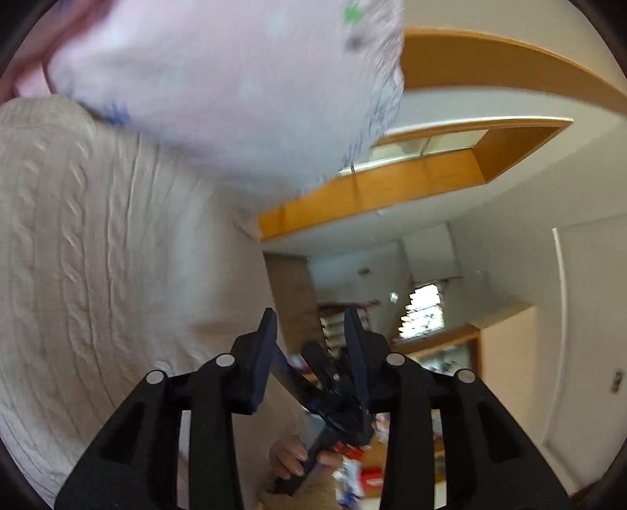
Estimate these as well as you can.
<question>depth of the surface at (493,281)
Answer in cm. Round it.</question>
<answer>approximately 269 cm</answer>
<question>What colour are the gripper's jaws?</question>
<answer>Black</answer>
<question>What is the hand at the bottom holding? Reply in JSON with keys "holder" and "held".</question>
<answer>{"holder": "hand", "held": "black handle"}</answer>
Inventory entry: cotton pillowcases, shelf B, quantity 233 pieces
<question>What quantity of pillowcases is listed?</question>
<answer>233 pieces</answer>
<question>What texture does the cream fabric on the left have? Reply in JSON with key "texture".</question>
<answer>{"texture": "cable-knit"}</answer>
